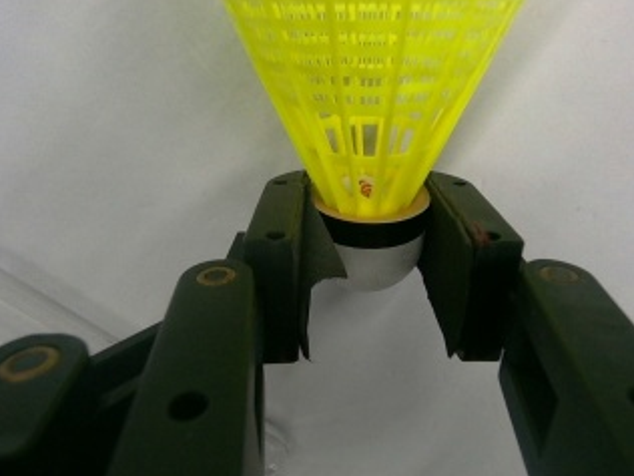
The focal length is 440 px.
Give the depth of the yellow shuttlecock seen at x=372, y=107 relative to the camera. The yellow shuttlecock seen at x=372, y=107 appears at a camera distance of 7.5 cm.
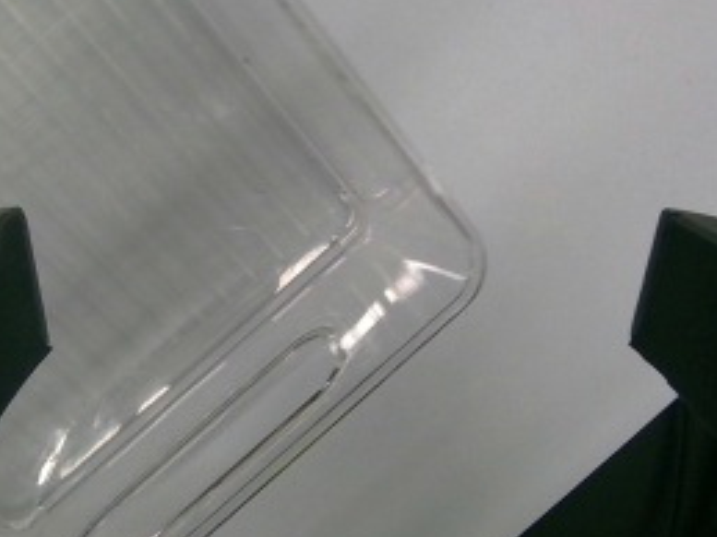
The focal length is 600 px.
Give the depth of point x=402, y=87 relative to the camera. Point x=402, y=87 appears at a camera distance of 18.5 cm.
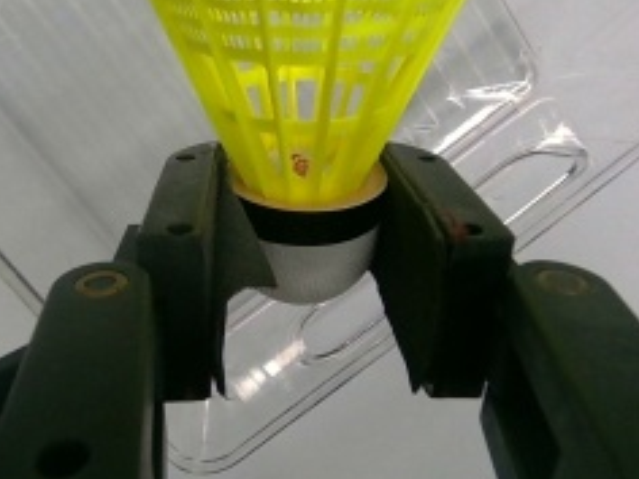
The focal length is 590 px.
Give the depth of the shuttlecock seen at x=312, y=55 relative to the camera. The shuttlecock seen at x=312, y=55 appears at a camera distance of 7.7 cm.
